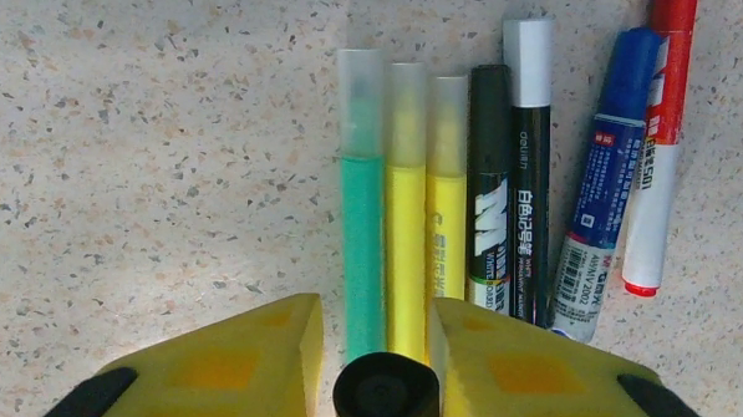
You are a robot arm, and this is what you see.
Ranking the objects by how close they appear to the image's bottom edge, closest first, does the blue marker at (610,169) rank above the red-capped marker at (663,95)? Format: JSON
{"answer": "yes"}
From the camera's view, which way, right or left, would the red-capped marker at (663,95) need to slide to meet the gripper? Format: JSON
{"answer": "left"}
